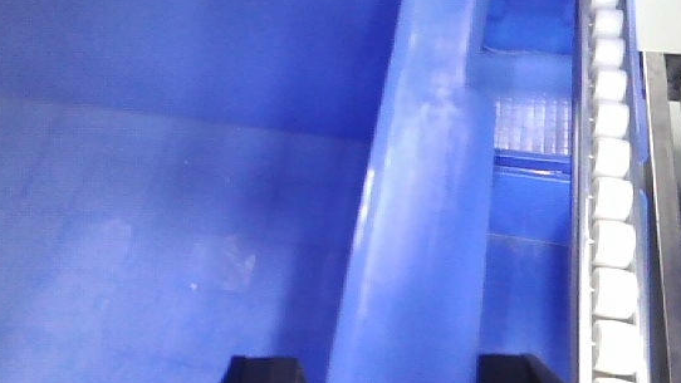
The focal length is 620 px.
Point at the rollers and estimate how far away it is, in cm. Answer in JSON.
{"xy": [613, 234], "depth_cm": 41.8}
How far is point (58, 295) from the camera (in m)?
0.283
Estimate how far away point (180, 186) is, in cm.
30.7
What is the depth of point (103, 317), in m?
0.278
